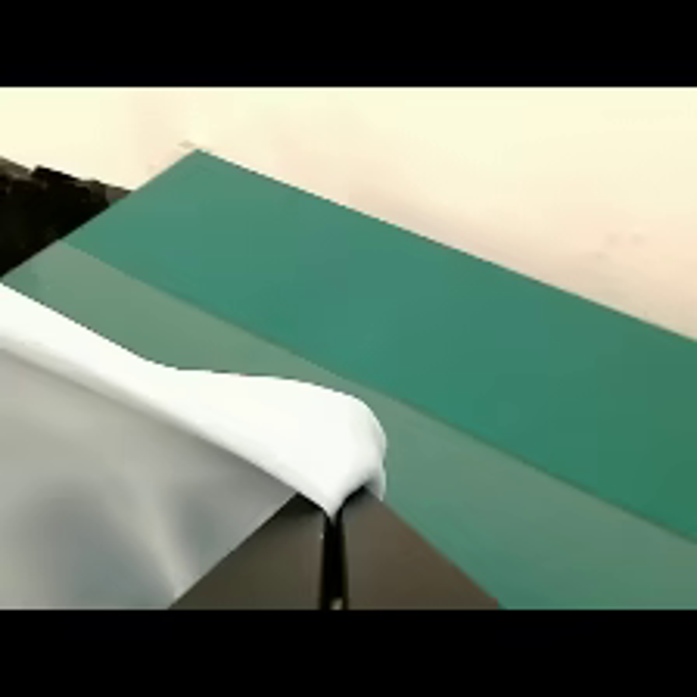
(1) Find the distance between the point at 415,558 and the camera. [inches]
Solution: 4.8
